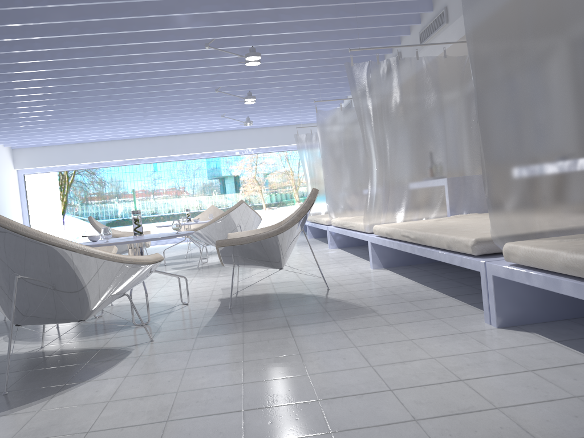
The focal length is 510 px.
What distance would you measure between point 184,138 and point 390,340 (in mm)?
9912

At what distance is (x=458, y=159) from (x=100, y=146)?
888 cm

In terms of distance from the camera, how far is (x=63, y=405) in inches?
74.1

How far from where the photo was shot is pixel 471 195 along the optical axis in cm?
468

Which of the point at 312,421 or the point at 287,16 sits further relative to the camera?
the point at 287,16

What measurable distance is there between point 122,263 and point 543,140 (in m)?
2.04

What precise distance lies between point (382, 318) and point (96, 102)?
21.9ft

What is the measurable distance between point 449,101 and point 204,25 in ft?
8.00

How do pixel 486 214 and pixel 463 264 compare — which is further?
pixel 486 214

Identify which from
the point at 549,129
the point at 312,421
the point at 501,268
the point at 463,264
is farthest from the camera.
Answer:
the point at 463,264

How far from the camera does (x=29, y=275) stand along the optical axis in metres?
2.21

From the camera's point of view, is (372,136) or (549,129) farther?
(372,136)

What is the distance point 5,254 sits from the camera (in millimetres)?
2153

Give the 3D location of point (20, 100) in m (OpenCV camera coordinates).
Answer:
(-3.80, -1.66, 7.09)

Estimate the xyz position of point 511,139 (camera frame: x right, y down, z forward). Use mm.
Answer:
(1033, -374, 2375)

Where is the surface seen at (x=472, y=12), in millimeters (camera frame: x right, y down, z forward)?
(825, -945, 2312)

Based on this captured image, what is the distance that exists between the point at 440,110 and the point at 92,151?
889cm

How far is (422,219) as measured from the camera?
4.64 m

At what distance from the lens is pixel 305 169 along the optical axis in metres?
8.98

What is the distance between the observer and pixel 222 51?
546 cm

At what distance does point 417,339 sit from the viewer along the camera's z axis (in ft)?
7.46

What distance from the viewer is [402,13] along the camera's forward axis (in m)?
5.12

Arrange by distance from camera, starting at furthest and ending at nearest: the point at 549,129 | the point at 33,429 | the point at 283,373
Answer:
the point at 549,129
the point at 283,373
the point at 33,429
